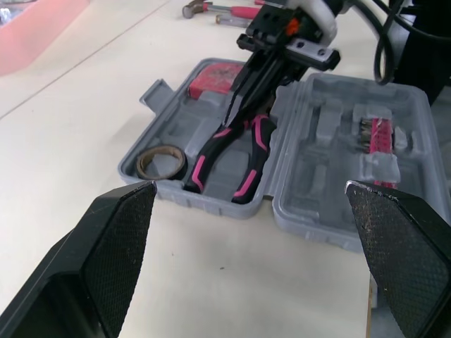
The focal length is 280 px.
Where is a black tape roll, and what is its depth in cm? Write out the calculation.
Position in the image: (146, 156)
Opposite edges: (136, 162), (187, 162)
Size in the image = 187 - 136 = 51 px
Physical size ~ 4.4 cm
Distance = focal length * physical size / size in the image = 280 * 4.4 / 51 = 24.2 cm
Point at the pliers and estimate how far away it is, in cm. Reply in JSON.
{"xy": [258, 121], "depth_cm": 25.8}
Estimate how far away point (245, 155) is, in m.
0.246
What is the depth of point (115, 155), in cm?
25.5
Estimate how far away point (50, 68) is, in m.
0.373
